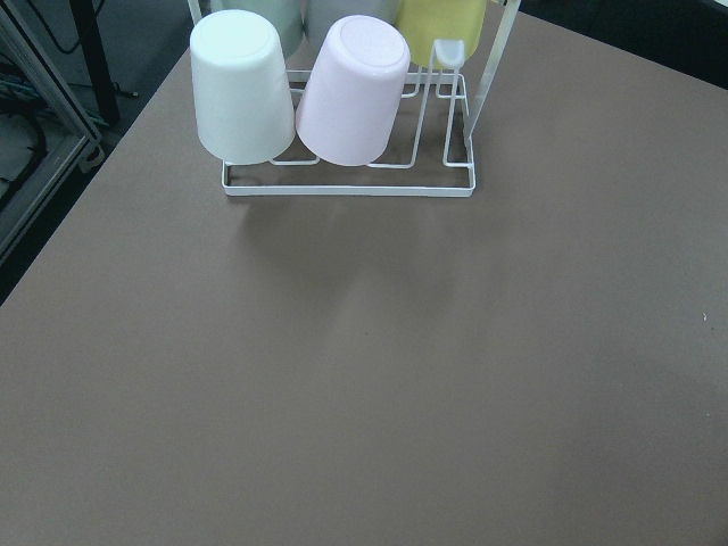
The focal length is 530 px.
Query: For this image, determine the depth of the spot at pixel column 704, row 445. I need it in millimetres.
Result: Around 422 millimetres
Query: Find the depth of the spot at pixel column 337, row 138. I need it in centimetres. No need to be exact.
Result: Around 38 centimetres
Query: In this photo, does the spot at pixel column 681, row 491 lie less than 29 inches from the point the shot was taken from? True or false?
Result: True
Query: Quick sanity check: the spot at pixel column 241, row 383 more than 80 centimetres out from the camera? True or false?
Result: False
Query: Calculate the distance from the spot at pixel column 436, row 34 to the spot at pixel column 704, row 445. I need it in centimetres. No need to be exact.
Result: Around 39 centimetres
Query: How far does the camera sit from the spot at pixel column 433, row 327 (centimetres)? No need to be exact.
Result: Around 44 centimetres
